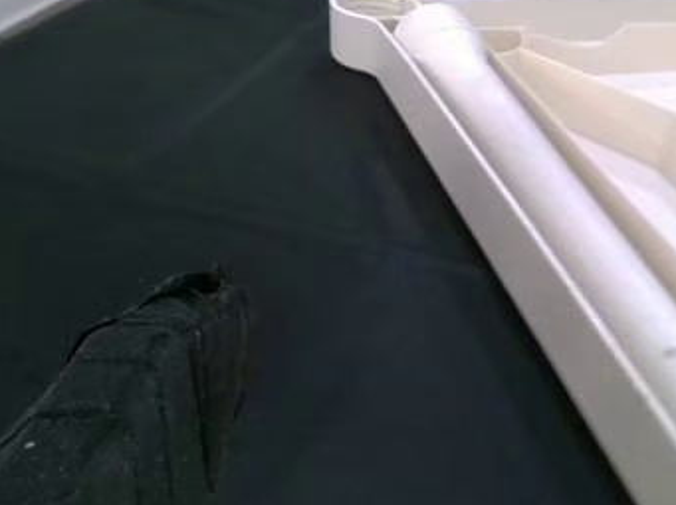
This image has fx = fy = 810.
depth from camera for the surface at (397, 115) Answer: 0.421 metres
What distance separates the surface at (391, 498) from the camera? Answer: 0.234 metres
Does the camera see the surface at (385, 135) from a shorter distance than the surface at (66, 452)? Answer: No
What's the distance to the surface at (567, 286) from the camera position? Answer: 0.261 metres
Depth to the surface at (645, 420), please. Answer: 0.222 metres
